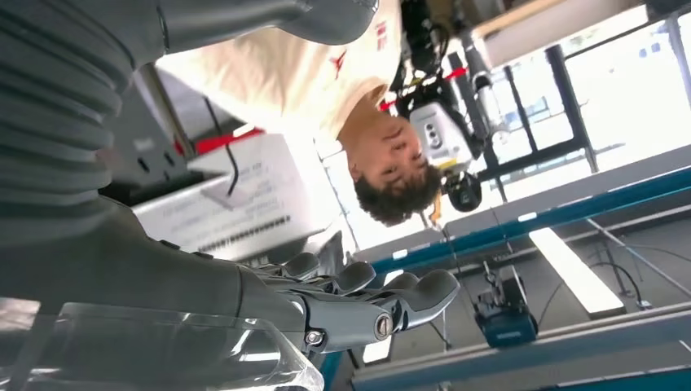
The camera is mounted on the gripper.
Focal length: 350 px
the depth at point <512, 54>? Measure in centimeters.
254.7 centimeters
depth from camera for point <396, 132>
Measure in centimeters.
77.0 centimeters
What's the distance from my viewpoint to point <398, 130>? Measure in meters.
0.771 meters
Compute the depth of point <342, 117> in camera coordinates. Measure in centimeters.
80.4 centimeters
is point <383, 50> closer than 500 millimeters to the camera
no
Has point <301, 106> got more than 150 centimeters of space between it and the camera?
no
